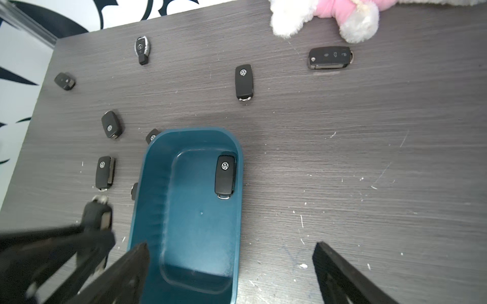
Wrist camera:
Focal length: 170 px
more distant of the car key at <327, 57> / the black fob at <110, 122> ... the black fob
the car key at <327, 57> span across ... 36 mm
